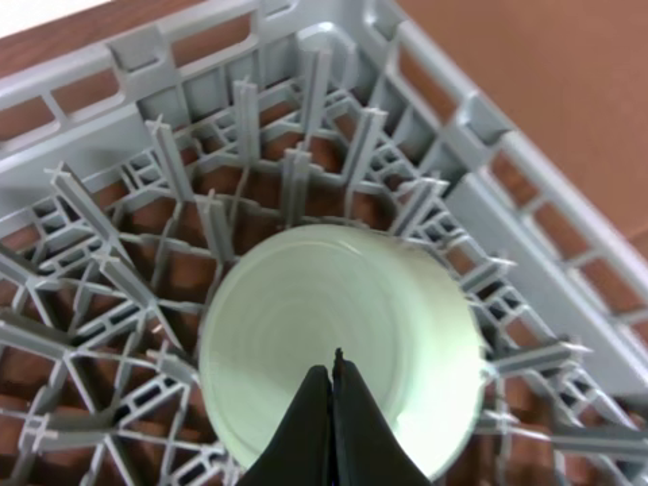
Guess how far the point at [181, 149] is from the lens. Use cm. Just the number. 31.5
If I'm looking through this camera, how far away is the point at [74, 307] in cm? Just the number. 25.8
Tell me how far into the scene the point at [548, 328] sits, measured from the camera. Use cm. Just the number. 28.5
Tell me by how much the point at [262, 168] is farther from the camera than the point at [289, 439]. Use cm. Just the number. 25.1
